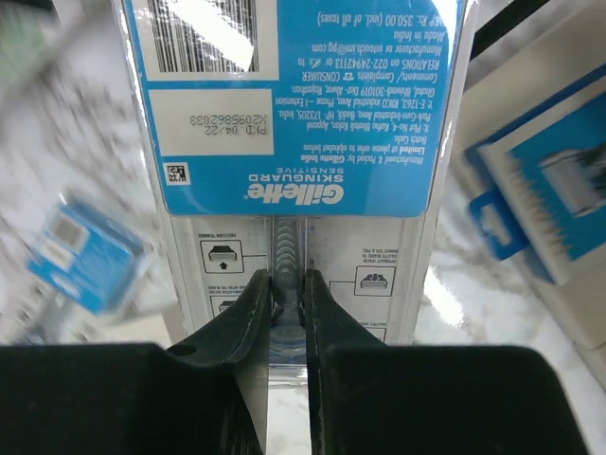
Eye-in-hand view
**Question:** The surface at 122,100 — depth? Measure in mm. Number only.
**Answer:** 327

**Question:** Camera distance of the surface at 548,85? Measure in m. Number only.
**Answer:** 0.272

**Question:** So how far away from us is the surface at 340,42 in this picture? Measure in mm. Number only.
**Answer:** 97

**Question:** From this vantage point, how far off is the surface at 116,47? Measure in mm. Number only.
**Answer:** 322

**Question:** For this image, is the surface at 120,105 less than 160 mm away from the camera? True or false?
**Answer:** False

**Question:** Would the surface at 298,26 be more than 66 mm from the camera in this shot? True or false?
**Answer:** True

